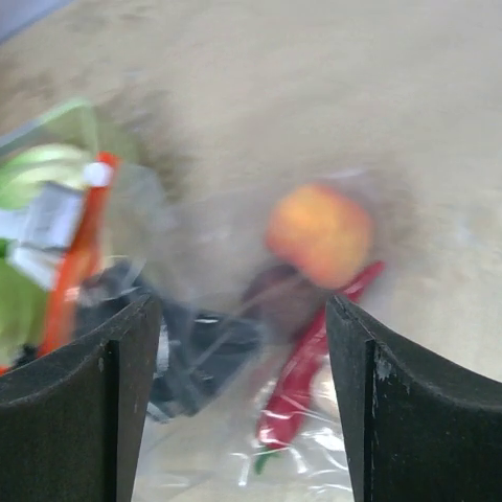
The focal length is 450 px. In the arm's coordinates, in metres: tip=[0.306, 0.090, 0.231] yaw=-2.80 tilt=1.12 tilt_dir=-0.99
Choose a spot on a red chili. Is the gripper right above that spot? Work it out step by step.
Red chili: pixel (282, 415)
Where the gripper would land: (373, 320)
Offset right in the picture ≈ -0.064 m
Offset up in the picture ≈ -0.071 m
Picture right, in the arm's axes = (cos(yaw), sin(yaw)) = (cos(-2.80), sin(-2.80)) = (-0.942, -0.335)
Picture up, in the arm's axes = (-sin(yaw), cos(yaw)) = (0.335, -0.942)
Move = offset right × picture right + offset up × picture up = -0.064 × (-0.942, -0.335) + (-0.071) × (0.335, -0.942) = (0.037, 0.088) m
Target = tip + move = (0.306, 0.090) + (0.037, 0.088) = (0.343, 0.178) m
Distance to move = √(0.037² + 0.088²) = 0.095 m
Lined up (within 0.02 m)? 0.095 ≥ 0.02, so no
